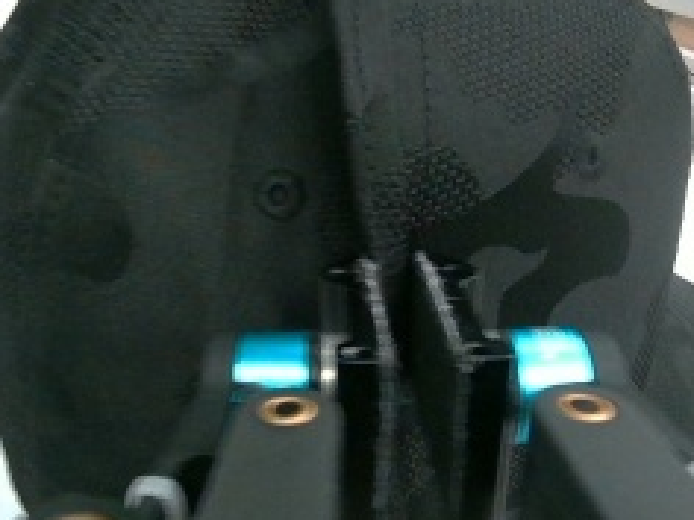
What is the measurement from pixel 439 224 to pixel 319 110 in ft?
0.08

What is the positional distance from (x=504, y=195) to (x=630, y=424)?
1.67 inches

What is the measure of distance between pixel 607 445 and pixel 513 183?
46 mm

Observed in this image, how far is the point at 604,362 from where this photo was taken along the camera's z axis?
83mm

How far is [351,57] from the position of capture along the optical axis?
0.294 ft

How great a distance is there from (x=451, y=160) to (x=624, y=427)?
0.147ft

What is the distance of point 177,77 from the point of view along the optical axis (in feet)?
0.30

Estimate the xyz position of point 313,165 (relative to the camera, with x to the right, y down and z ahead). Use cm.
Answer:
(-0.5, -1.4, 9.5)

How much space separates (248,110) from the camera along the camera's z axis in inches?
3.69

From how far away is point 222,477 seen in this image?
61 millimetres

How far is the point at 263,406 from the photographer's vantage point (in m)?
0.07

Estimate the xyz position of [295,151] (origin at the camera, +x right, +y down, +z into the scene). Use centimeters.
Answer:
(-0.8, -1.6, 9.5)

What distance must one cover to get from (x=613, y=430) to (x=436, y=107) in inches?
1.98

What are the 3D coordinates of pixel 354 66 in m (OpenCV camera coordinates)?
(0.001, -0.027, 0.090)

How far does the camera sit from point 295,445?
6.5cm

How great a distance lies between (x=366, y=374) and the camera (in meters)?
0.08

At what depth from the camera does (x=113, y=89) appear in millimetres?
91

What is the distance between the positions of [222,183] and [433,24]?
1.51 inches
